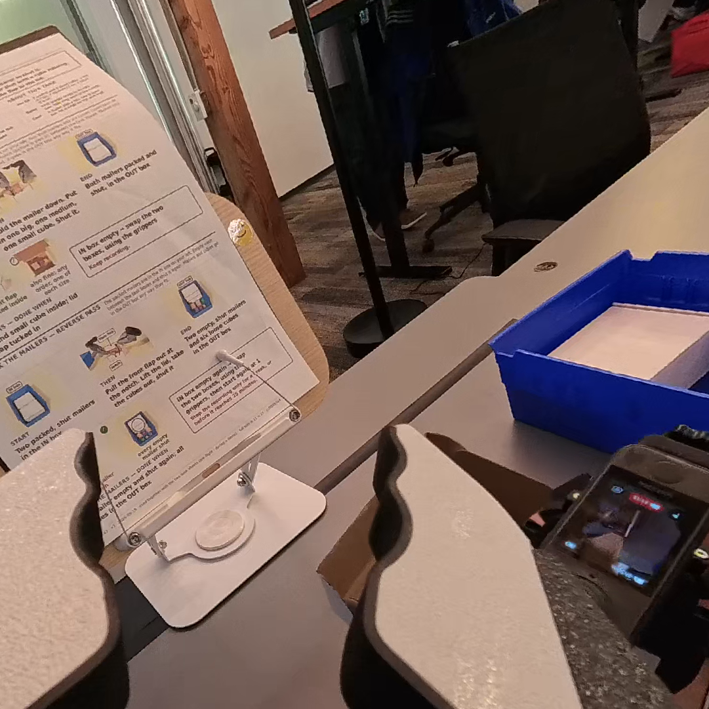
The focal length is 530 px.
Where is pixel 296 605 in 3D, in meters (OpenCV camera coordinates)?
(-0.055, 0.242, 0.469)

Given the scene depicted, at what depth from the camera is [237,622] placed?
0.464 meters

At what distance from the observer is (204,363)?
1.577ft

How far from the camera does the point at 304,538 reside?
1.794ft

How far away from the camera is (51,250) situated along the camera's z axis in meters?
0.423

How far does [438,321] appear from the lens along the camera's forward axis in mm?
908

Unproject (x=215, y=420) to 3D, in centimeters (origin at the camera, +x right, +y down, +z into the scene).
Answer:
(-13.1, 6.4, 47.3)

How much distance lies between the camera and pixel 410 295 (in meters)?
2.787

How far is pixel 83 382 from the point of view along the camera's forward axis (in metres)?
0.415

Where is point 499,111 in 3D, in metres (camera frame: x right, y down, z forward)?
(0.312, -0.546, 1.510)

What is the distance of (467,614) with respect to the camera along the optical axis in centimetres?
7.6

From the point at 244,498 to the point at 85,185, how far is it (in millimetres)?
376

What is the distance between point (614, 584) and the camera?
0.218 m
